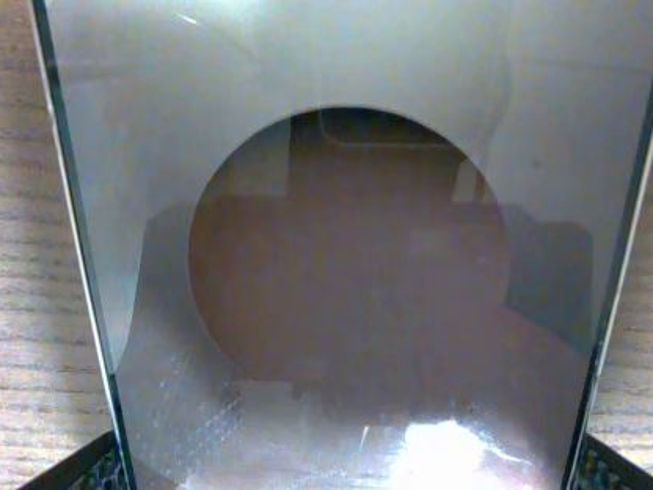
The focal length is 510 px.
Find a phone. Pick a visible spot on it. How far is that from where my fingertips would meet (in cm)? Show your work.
Where the fingertips would meet: pixel (346, 464), depth ≈ 9.5 cm
Phone: pixel (355, 167), depth ≈ 7.5 cm
Forward = object depth − fingertip depth = 7.5 − 9.5 = -2.0 cm
Right of the fingertips ≈ 0.2 cm
Down from the fingertips ≈ -5.1 cm
Distance = √(forward² + right² + down²) = √((-2.0)² + 0.2² + (-5.1)²) = 5.5 cm
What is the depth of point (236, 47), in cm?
6.9
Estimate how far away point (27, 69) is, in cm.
7.2
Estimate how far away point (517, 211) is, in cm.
7.8
